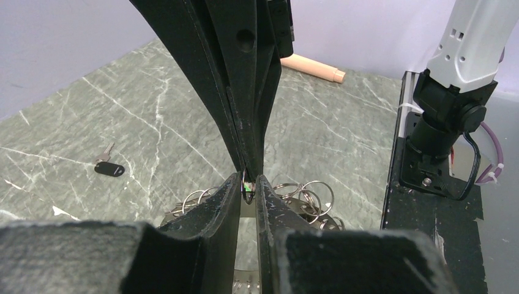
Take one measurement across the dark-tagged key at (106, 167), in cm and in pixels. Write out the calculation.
Physical span ≈ 4.9 cm
Edges: (95, 165), (123, 172)
Apparent span = √((123 - 95)² + (172 - 165)²) = 29 px
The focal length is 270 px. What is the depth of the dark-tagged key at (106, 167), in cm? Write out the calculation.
Depth = focal length · physical span / apparent span = 270 · 4.9 / 29 = 45.6 cm
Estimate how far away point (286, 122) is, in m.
0.518
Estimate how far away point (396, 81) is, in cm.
63.4
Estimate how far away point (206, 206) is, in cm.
9.5
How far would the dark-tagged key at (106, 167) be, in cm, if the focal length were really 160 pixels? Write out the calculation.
Depth = focal length · physical span / apparent span = 160 · 4.9 / 29 = 27.0 cm
